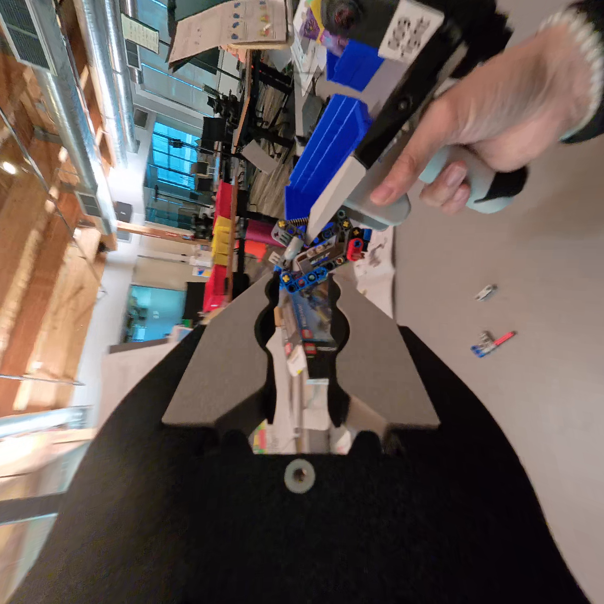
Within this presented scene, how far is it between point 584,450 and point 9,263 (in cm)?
531.8

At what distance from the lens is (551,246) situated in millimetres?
268

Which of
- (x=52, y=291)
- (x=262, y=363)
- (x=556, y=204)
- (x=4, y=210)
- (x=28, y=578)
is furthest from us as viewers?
(x=52, y=291)

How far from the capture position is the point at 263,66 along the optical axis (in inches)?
135.57

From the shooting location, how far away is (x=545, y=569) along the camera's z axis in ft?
0.138

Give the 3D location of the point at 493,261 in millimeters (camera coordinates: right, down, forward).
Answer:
(239, -51, 317)

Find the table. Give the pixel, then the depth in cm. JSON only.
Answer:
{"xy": [541, 390], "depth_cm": 26.1}

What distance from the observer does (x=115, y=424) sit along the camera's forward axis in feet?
0.206

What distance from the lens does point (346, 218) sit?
7.40 inches

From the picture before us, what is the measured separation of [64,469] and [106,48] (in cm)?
756.4

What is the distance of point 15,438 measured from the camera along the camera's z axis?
3.588m

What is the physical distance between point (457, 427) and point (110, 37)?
7.981 metres

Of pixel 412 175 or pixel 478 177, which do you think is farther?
pixel 478 177

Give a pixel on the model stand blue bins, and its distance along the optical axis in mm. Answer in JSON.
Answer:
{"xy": [327, 157], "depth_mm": 669}

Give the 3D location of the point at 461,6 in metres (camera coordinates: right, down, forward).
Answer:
(0.099, -0.184, 0.157)

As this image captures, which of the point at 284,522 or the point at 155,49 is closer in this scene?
the point at 284,522

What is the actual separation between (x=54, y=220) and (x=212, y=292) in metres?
5.239

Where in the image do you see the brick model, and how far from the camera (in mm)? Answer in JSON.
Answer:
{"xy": [321, 253], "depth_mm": 187}

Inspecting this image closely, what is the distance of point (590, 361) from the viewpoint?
233mm

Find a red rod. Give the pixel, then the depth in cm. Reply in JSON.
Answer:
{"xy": [506, 338], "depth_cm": 29.0}

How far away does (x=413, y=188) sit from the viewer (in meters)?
0.446
